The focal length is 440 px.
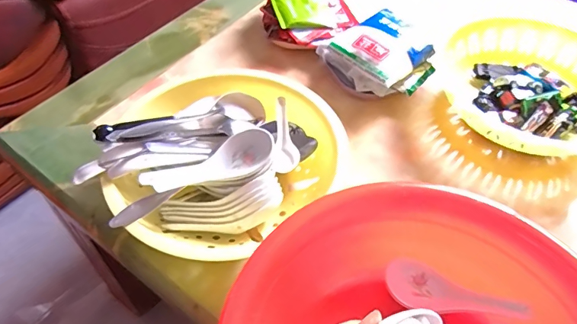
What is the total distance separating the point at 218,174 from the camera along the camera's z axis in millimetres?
446

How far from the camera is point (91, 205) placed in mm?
486

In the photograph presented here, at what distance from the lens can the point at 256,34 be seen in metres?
0.70

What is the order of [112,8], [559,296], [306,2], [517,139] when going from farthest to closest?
1. [112,8]
2. [306,2]
3. [517,139]
4. [559,296]

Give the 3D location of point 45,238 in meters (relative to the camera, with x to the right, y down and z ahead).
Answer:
(-0.570, 0.181, 1.002)

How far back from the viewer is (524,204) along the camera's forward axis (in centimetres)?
55.7

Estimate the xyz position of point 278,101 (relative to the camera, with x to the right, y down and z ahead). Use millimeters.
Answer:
(-12, -73, 530)

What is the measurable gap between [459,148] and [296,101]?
0.712 ft

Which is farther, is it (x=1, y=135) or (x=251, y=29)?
(x=251, y=29)

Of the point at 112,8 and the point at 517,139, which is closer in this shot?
the point at 517,139

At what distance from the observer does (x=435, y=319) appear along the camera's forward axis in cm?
26.7

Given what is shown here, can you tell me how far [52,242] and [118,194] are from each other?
27.30 inches

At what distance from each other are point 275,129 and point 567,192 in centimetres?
37.3

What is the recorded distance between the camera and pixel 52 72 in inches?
37.21

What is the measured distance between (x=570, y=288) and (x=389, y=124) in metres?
0.28

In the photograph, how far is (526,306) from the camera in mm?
376

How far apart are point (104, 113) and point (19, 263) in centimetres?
60.9

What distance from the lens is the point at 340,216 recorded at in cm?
39.1

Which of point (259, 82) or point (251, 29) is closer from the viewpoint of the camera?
point (259, 82)

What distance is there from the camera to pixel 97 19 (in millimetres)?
980

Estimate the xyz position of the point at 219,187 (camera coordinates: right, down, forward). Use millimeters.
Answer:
(-73, 27, 452)

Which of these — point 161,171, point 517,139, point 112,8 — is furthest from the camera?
point 112,8

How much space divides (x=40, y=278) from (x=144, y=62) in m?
0.61
